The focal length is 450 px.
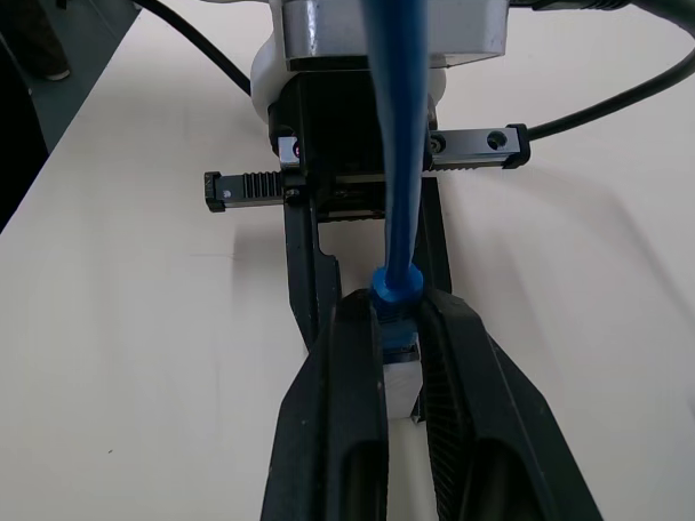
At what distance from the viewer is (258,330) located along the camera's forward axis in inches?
6.55

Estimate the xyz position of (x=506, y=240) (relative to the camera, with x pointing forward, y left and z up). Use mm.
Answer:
(198, -70, 9)

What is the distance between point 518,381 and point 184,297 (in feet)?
0.453

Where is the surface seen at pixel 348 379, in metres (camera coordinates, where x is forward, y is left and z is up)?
(0.066, 0.000, -0.018)

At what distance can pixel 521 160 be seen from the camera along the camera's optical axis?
0.140 meters

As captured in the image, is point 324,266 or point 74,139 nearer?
point 324,266

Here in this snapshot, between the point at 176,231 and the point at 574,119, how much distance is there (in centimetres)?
18.9

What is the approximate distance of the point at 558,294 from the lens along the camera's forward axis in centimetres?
18.3

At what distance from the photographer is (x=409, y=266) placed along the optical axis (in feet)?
0.291

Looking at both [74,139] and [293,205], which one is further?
[74,139]

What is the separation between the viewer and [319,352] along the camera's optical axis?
0.074m

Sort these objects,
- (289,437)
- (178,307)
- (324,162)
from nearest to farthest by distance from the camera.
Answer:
(289,437), (324,162), (178,307)

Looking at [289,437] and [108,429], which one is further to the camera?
[108,429]

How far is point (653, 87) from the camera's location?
0.598ft

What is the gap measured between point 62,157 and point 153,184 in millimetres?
50

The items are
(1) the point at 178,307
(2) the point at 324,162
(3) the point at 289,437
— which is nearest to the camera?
(3) the point at 289,437

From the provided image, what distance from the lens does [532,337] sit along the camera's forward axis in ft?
0.560

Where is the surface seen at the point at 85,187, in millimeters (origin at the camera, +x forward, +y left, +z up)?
(204, 120, 33)

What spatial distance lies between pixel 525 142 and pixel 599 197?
0.335 feet

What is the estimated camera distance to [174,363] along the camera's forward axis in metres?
0.159

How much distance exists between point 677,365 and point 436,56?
6.07 inches

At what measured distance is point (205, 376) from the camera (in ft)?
0.513

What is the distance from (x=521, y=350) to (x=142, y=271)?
0.495 feet
